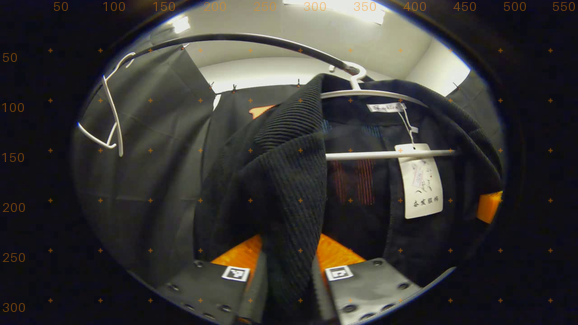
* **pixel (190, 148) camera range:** 77.3 cm
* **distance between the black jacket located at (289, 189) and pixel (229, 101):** 122.1 cm
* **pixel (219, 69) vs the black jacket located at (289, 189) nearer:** the black jacket located at (289, 189)
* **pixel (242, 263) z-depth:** 6.8 cm
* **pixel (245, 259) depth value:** 7.3 cm
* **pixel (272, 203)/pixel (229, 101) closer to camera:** pixel (272, 203)
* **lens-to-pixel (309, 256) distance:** 7.3 cm
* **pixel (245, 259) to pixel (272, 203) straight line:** 4.9 cm
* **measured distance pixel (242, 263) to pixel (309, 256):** 4.4 cm
